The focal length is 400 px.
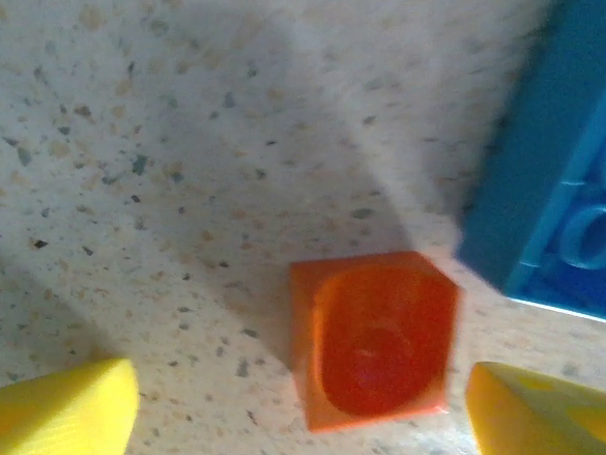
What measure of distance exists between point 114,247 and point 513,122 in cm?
8.7

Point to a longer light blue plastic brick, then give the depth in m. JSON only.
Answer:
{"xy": [564, 193], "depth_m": 0.073}

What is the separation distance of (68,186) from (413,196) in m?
0.071

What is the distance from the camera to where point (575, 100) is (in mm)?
73

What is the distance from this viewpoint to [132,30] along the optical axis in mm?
69

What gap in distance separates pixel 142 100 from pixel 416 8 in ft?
0.180

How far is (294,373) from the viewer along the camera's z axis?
0.326 feet

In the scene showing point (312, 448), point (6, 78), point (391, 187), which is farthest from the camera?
point (312, 448)

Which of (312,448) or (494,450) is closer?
(494,450)

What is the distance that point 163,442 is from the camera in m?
0.100

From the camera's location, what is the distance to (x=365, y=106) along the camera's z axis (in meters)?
0.082

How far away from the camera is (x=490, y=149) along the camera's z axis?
9.1 cm

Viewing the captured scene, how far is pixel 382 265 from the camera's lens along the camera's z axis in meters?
0.089

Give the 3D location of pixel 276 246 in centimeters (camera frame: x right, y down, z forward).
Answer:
(-0.6, 0.4, 8.8)

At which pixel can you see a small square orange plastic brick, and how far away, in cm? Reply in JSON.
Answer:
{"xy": [372, 338], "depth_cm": 9.2}

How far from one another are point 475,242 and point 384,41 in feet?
0.150

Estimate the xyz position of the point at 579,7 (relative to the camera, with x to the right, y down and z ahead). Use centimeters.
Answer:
(5.2, -4.1, 7.7)

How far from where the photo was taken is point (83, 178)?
2.96 inches
